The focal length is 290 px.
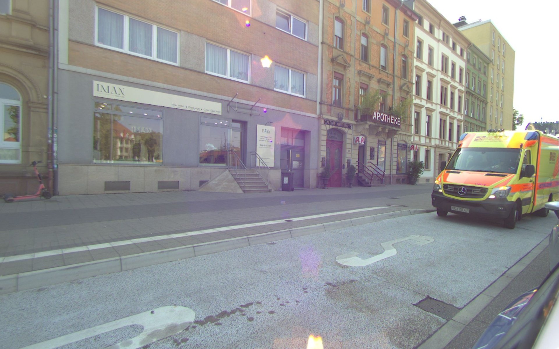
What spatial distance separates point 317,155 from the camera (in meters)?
18.8

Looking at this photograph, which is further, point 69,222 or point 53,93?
point 53,93

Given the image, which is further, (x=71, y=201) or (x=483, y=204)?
(x=71, y=201)

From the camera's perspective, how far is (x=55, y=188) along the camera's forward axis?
10112mm

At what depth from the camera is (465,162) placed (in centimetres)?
966

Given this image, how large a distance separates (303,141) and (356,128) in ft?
16.2

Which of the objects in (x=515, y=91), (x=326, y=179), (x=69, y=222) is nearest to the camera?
(x=69, y=222)

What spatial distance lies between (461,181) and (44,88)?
44.2ft

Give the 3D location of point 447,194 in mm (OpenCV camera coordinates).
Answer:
(4835, 638, 8122)

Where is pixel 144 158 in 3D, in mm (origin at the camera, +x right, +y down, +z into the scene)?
(-6189, -580, 13646)

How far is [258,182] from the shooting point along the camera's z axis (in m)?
14.2

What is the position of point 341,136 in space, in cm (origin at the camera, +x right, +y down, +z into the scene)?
(472, -237, 2072)

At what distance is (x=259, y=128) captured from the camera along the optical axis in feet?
51.6

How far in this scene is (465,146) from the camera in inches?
361

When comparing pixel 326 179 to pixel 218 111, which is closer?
pixel 218 111

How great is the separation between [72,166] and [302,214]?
867 centimetres

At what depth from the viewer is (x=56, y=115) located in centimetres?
1007

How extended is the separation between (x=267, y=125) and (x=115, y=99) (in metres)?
7.55

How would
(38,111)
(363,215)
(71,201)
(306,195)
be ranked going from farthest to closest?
(306,195) > (38,111) > (71,201) > (363,215)

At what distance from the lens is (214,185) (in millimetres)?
13467

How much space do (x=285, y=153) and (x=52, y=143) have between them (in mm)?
11358

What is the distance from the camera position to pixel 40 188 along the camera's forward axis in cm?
918

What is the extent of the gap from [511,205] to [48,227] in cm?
1051
